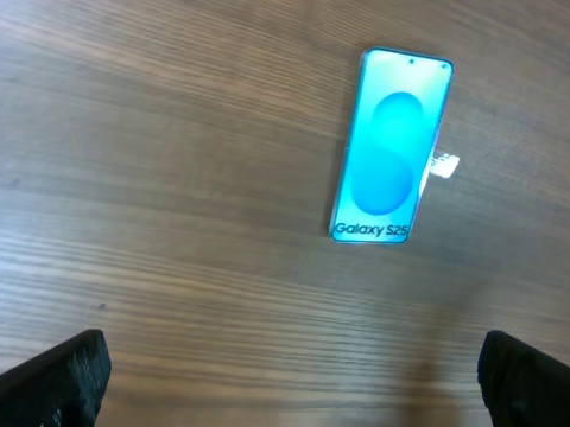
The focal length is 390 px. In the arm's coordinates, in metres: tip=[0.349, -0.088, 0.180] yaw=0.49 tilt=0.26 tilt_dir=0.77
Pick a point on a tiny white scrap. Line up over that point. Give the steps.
Tiny white scrap: pixel (443, 164)
Going straight down, the gripper lands at: (229, 161)
Gap right in the image ≈ 0.170 m
Gap up in the image ≈ -0.010 m
Image right, in the arm's axes = (cos(yaw), sin(yaw)) = (cos(0.49), sin(0.49)) = (0.882, 0.471)
Image up, in the arm's axes = (-sin(yaw), cos(yaw)) = (-0.471, 0.882)
Move = gap right · image right + gap up · image up = 0.170 · (0.882, 0.471) + (-0.010) · (-0.471, 0.882) = (0.155, 0.071) m
Goal = tip + move = (0.349, -0.088) + (0.155, 0.071) = (0.504, -0.017) m
Distance to move = √(0.155² + 0.071²) = 0.170 m
Lined up already (within 0.02 m)? 0.170 ≥ 0.02, so no
